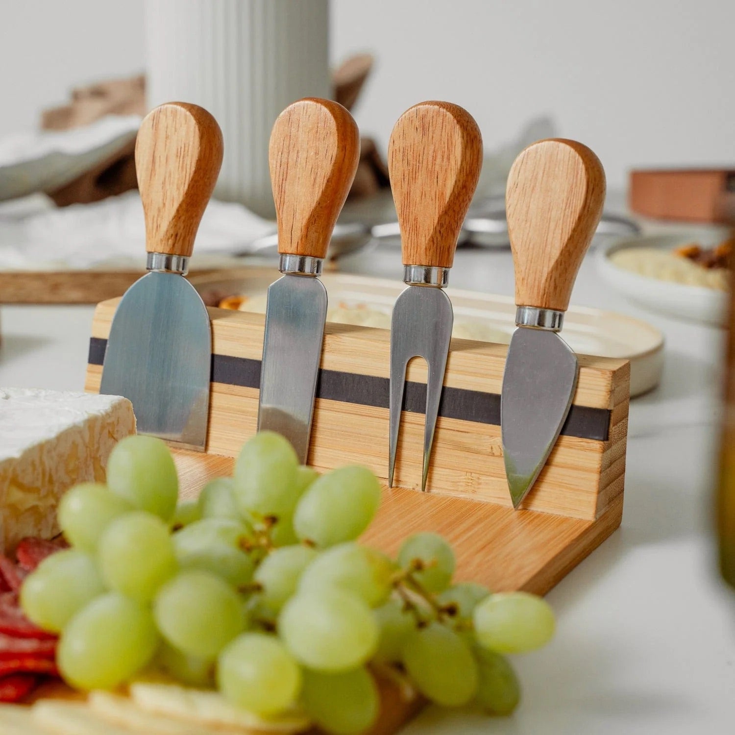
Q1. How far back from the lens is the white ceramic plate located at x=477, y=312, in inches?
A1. About 25.5 in

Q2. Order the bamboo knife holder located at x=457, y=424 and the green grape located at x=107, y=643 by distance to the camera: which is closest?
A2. The green grape

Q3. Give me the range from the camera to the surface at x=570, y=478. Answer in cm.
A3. About 46.9 cm

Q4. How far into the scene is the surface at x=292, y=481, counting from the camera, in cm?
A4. About 39.3 cm

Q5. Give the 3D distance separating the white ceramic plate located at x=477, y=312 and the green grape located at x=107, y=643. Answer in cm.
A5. About 32.8 cm

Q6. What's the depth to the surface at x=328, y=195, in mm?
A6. About 478 mm

